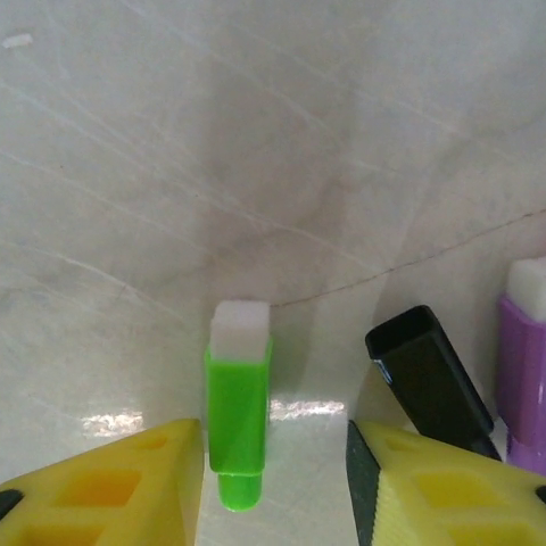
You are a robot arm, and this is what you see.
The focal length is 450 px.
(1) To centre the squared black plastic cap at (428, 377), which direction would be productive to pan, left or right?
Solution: Right.
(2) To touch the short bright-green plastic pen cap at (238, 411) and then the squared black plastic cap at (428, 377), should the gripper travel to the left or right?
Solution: Right.
